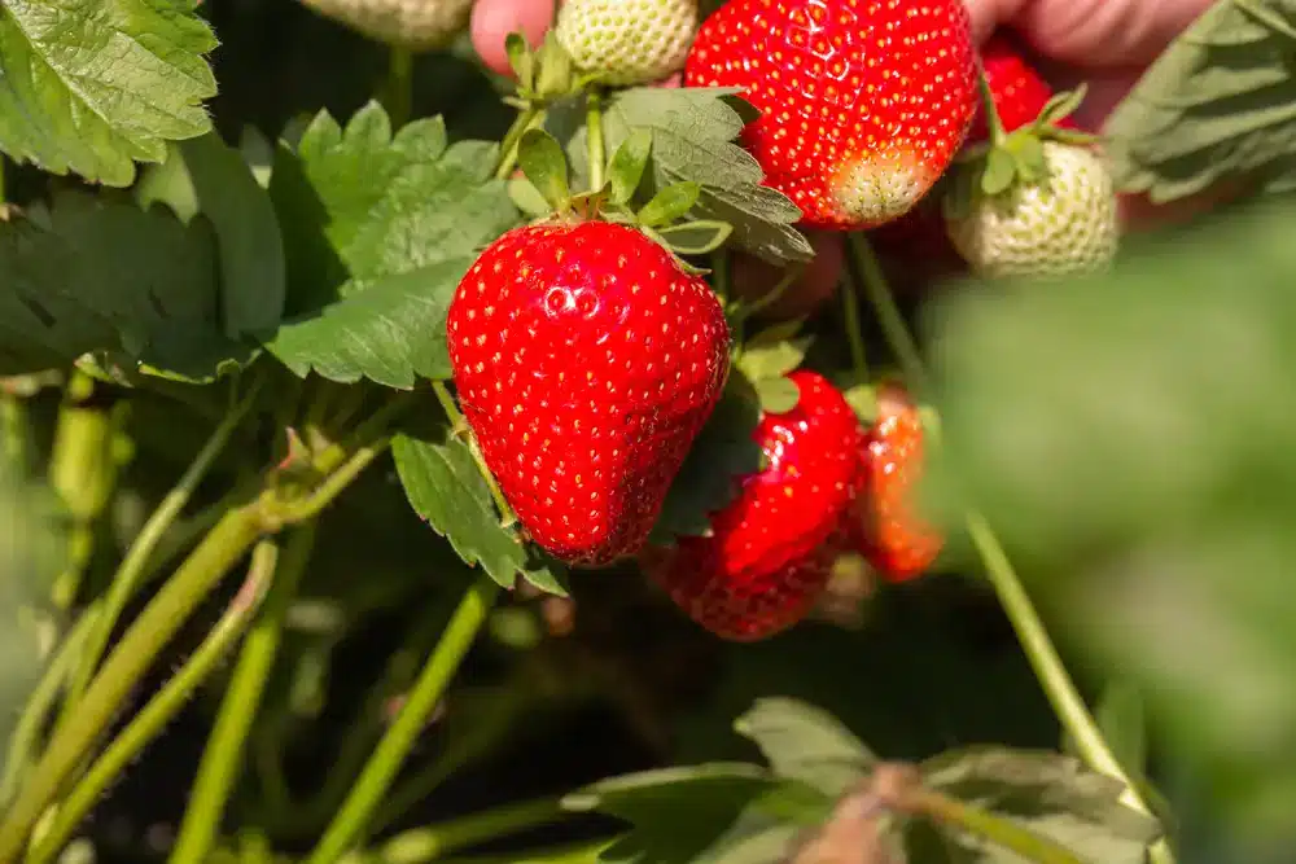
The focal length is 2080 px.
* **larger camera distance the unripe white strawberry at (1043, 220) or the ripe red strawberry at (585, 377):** The unripe white strawberry
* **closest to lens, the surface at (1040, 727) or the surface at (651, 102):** The surface at (651, 102)
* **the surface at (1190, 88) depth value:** 28.2 cm
